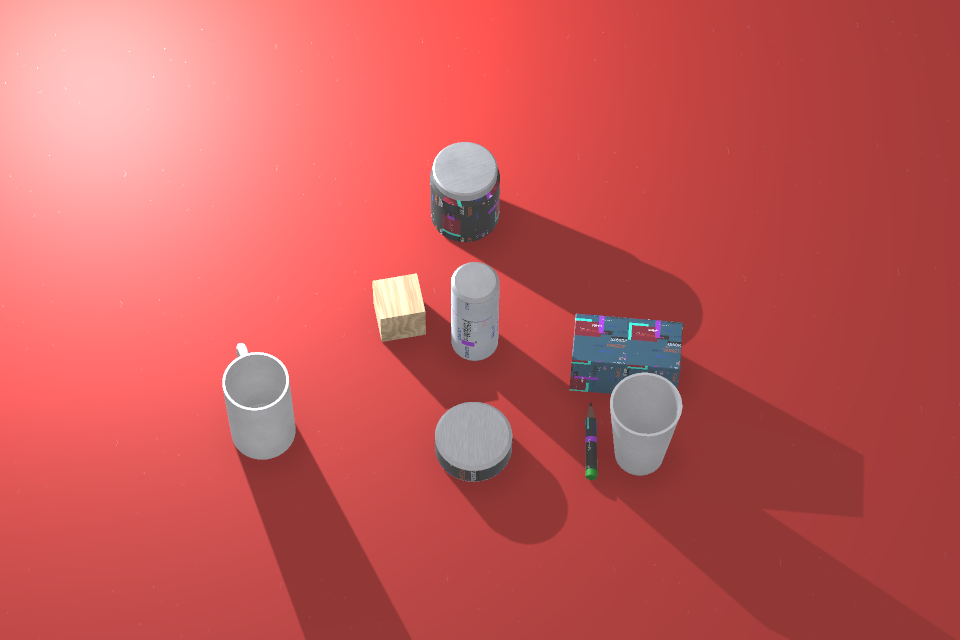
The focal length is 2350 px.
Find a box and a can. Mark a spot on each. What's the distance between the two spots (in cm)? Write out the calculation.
Box: pixel (622, 351), depth ≈ 258.7 cm
Can: pixel (473, 441), depth ≈ 256.9 cm
Difference across the image ≈ 19.1 cm
Depth difference = 258.7 − 256.9 = 1.8 cm
Straight-line distance = √(difference across the image² + depth difference²) = √(19.1² + 1.8²) = 19.2 cm
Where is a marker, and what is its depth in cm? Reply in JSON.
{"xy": [591, 444], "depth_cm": 259.3}
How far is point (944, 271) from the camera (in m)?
2.72
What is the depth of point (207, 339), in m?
2.67
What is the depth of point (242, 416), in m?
2.51
